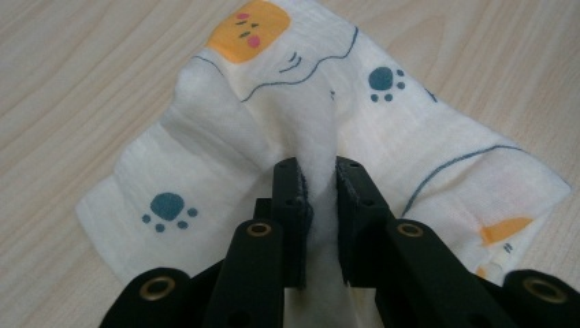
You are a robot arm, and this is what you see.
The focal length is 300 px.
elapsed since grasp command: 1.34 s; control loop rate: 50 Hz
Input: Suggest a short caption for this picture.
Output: Gripper pinching a paw-print cloth
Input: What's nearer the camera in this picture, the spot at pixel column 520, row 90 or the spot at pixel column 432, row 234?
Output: the spot at pixel column 432, row 234
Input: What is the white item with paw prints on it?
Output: It is a thin piece of printed cloth.
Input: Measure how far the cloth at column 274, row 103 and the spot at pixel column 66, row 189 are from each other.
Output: ~93 mm
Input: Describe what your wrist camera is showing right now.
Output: A thin white cloth with blue paw prints, dark blue lines and orange patches lies on a pale wood-grain surface. My black gripper fingers reach in from the bottom of the view, with a fold of the cloth bunched up between them.
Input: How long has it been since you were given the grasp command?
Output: It has been 1.34 s since the grasp command.
